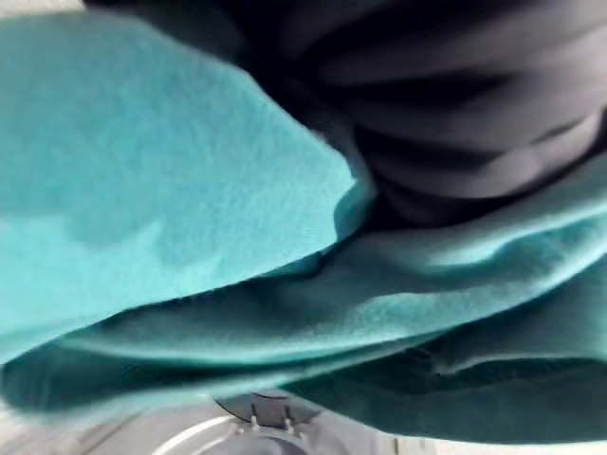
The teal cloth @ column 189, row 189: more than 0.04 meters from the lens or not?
Yep
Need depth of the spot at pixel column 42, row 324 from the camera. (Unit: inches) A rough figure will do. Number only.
3
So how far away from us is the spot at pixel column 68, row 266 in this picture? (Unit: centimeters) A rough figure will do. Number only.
6
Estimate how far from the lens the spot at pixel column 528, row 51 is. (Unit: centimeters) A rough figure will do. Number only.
6
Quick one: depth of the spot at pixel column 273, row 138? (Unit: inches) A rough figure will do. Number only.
3
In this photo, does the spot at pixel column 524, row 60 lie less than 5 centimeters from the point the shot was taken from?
Nope
